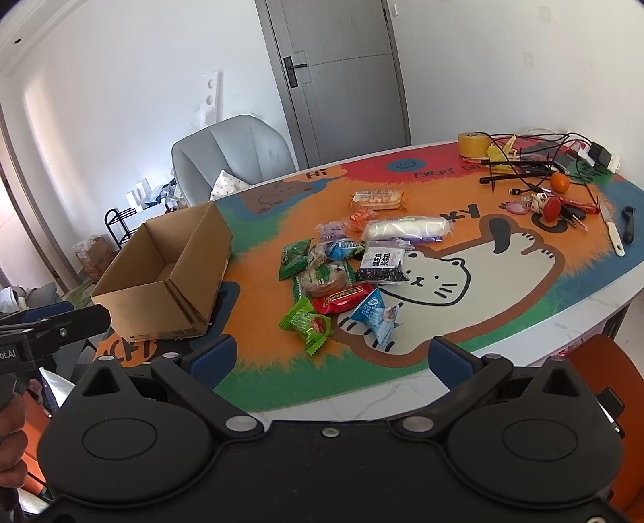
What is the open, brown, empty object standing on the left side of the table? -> It is an open cardboard box.
Which is farther out, the biscuit pack at [378, 199] or the yellow tape roll at [473, 143]? -> The yellow tape roll
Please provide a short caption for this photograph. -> A robot's view of a colourful table holding wrapped packets, an open carton and a cluster of cables.
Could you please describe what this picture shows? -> The picture shows a table with a colourful cartoon-patterned cover, on which there are assorted packets, an open cardboard box and a pile of cables and small items, with black equipment in the foreground and a grey chair and door behind.
